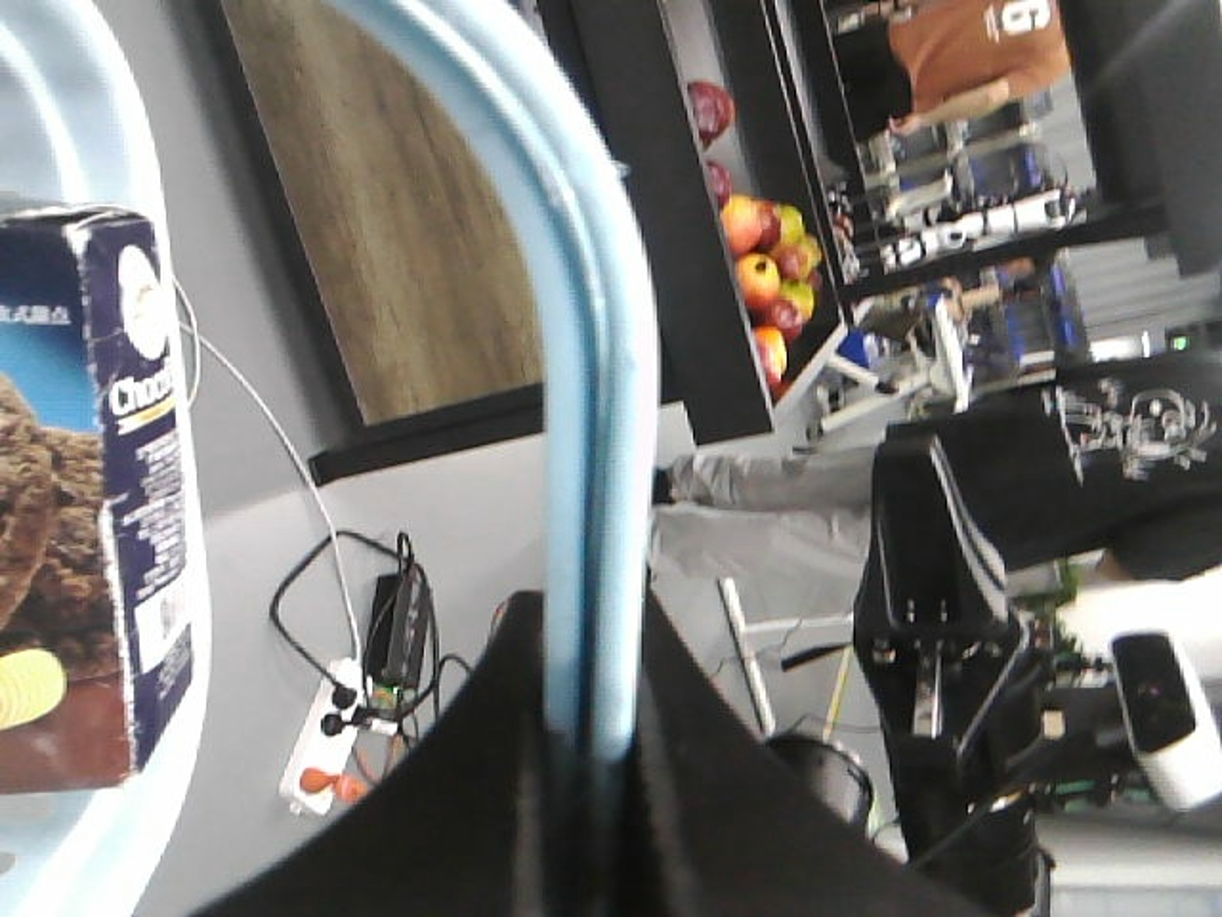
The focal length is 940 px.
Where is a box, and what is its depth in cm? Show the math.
Position in the image: (90, 459)
Edges: (95, 209), (95, 786)
Size in pixels = 786 - 209 = 577 px
True size ≈ 11.8 cm
Distance = focal length · true size / size in pixels = 940 · 11.8 / 577 = 19.2 cm
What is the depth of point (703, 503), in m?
2.483
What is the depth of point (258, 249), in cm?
144.0
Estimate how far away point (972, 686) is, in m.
0.356
